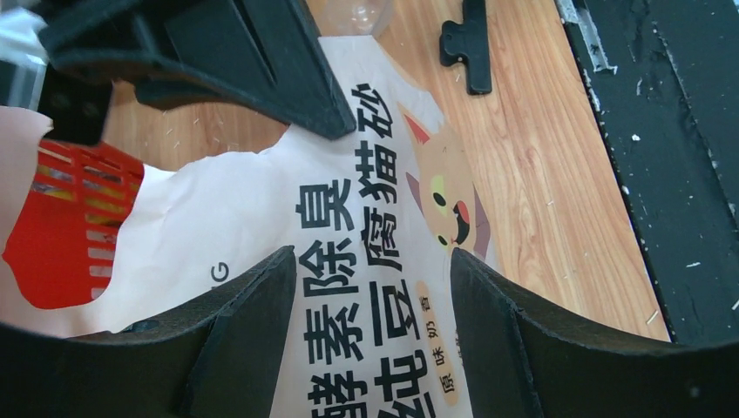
- Checking: how far is the point at <322, 107> from my camera right now?
a: 14.9 cm
b: 22.3 cm
- a
- Checking: how far is the point at <232, 122> from my camera right now?
a: 9.5 cm
b: 19.8 cm
c: 4.6 cm
d: 41.2 cm
- d
- Checking: how far is the point at <216, 18> from my camera right now?
a: 14.8 cm
b: 29.6 cm
c: 59.2 cm
- a
